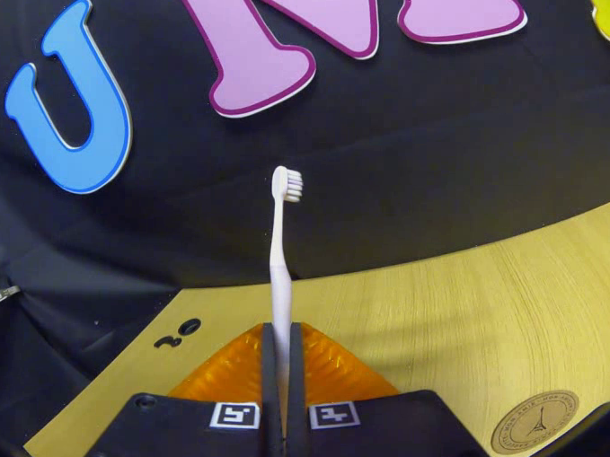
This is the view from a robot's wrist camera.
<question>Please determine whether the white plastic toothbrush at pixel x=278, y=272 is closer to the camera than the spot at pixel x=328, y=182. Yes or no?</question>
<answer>Yes.</answer>
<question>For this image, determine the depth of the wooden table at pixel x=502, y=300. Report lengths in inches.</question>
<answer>11.8</answer>
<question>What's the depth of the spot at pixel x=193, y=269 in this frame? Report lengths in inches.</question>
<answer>20.2</answer>
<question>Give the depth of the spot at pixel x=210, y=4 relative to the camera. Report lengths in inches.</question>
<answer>7.6</answer>
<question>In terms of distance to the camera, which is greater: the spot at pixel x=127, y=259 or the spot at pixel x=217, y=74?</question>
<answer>spot at pixel x=127, y=259</answer>
